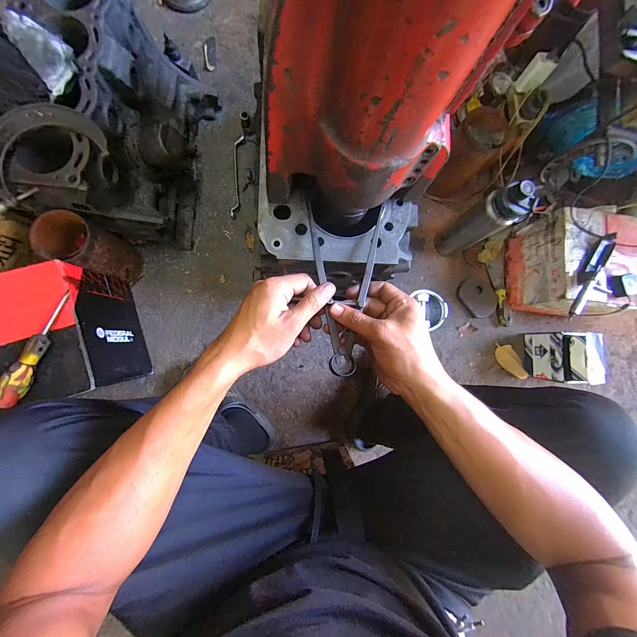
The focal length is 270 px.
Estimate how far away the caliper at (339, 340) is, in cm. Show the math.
Endpoints: (307, 200), (348, 377)
Physical size ≈ 20.7 cm
Size in pixels = √((348 − 307)² + (377 − 200)²) = 182 px
Distance = focal length × physical size ÷ size in pixels = 270 × 20.7 ÷ 182 = 30.7 cm
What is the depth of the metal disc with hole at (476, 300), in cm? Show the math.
Endpoints: (456, 297), (497, 297)
Physical size ≈ 11.5 cm
Size in pixels = 497 − 456 = 41 px
Distance = focal length × physical size ÷ size in pixels = 270 × 11.5 ÷ 41 = 75.7 cm
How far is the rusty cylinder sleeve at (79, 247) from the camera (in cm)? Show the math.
Endpoints: (30, 227), (143, 262)
Physical size ≈ 25.4 cm
Size in pixels = √((143 − 30)² + (262 − 227)²) = 118 px
Distance = focal length × physical size ÷ size in pixels = 270 × 25.4 ÷ 118 = 58.1 cm
